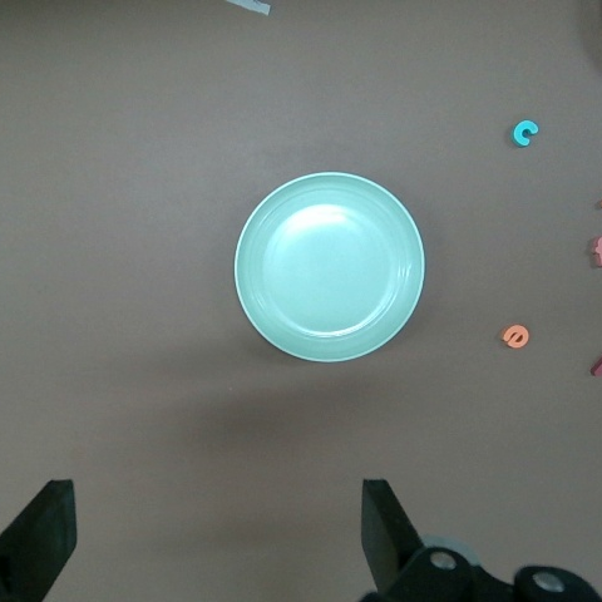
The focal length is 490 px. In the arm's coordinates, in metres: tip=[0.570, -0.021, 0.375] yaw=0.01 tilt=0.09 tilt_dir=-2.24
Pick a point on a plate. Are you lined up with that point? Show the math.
Plate: at (329, 251)
Spot straight below the gripper: (260, 310)
Error right in the image ≈ 0.075 m
Error up in the image ≈ 0.061 m
Image right, in the arm's axes = (cos(yaw), sin(yaw)) = (cos(0.01), sin(0.01)) = (1.000, 0.010)
Image up, in the arm's axes = (-sin(yaw), cos(yaw)) = (-0.010, 1.000)
Move = error right × image right + error up × image up = 0.075 × (1.000, 0.010) + 0.061 × (-0.010, 1.000) = (0.074, 0.062) m
New position = tip + move = (0.570, -0.021) + (0.074, 0.062) = (0.644, 0.041) m
Length of the move = √(0.074² + 0.062²) = 0.097 m
Lined up (within 0.02 m)? 0.097 ≥ 0.02, so no
